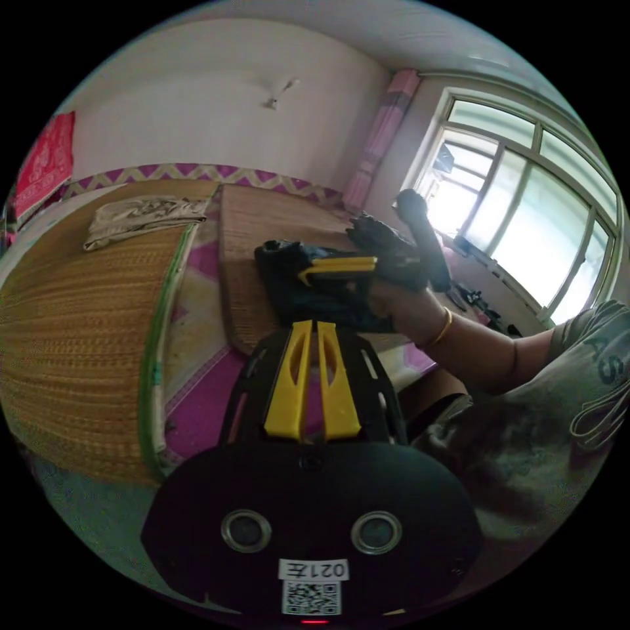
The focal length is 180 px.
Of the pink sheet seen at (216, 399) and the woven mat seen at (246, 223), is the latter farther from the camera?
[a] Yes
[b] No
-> a
